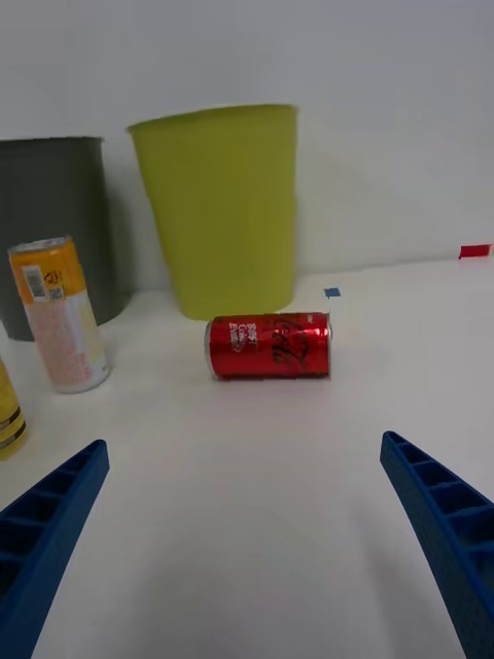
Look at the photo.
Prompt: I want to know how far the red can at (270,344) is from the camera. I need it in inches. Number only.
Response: 12.9

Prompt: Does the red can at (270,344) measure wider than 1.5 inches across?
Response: Yep

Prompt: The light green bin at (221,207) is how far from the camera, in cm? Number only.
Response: 43.4

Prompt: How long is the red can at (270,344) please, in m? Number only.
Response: 0.102

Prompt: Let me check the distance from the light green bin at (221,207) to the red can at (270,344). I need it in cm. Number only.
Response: 18.5

